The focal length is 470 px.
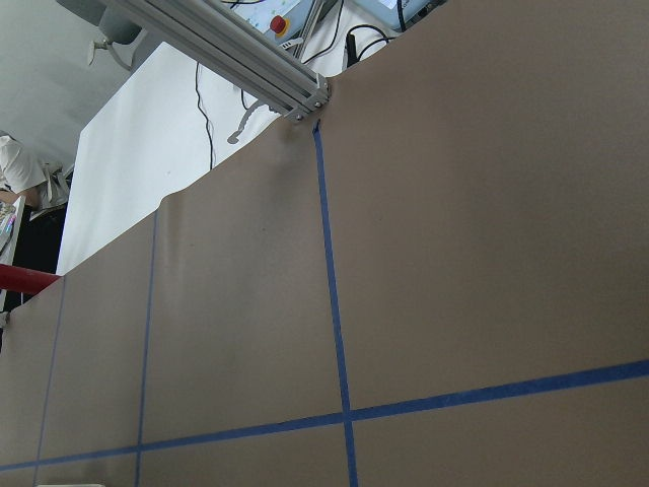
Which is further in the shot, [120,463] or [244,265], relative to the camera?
[120,463]

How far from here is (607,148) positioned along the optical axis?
1.165 feet

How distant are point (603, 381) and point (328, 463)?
260mm

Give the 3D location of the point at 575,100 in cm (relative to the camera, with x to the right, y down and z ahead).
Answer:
(20.4, -11.5, 38.2)

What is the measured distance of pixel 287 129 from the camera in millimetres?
637

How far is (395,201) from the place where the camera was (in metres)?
0.480

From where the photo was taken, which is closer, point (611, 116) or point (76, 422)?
point (611, 116)

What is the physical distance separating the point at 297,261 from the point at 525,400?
0.294 metres

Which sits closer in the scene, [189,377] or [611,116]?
[611,116]

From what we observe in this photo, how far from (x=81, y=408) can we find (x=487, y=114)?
836 millimetres

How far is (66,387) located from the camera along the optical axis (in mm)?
919

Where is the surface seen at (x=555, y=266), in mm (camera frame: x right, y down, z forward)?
(176, 19, 359)

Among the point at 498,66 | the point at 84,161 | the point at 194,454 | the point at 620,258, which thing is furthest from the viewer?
the point at 84,161

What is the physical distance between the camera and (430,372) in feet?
1.331

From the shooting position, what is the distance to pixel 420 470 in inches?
15.29

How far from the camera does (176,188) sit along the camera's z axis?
3.445ft

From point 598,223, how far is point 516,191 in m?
0.071

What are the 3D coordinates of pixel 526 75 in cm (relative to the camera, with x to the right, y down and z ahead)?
(17.9, -14.8, 41.7)

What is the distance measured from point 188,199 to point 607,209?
2.026ft

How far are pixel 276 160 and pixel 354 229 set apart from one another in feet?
0.624

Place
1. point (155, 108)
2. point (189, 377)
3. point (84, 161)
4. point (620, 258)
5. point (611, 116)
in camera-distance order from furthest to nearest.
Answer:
point (84, 161)
point (155, 108)
point (189, 377)
point (611, 116)
point (620, 258)

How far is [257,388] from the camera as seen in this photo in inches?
21.59

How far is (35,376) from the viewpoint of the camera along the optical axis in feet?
3.436
